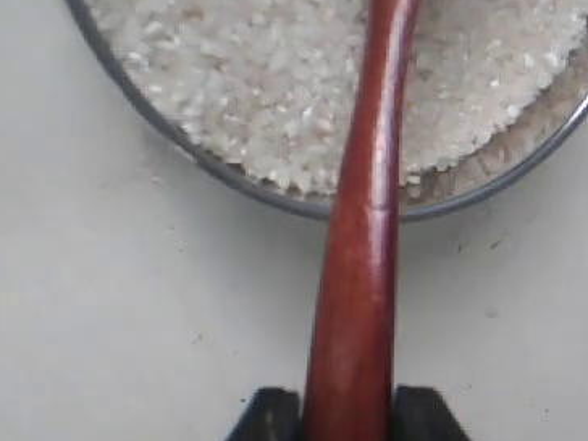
- What is the direct line distance between the dark reddish-brown wooden spoon seen at (364, 202) and the steel bowl seen at (550, 146) in cm? Tell me briefly.
- Best guess: 9.0cm.
- Roughly how far is the point at (529, 268) from the point at (409, 301) in the actual scene in cm? Tell me briefly.
- The distance is about 4.8cm.
- Give the depth of the dark reddish-brown wooden spoon seen at (364, 202) relative to the camera. Report lengths in cm. Tell me briefly.
- Roughly 11.2cm.
- Need depth of the steel bowl seen at (550, 146) from the camera. Report lengths in cm. Tell me briefly.
- That's 18.6cm.
- So how far away from us is the point at (265, 130) in this picture in cm? Tell me briefly.
- Close to 16.7cm.
- In the actual world, the point at (265, 130) is how far from the point at (209, 8) in cm? Tell me briefly.
- Around 2.7cm.
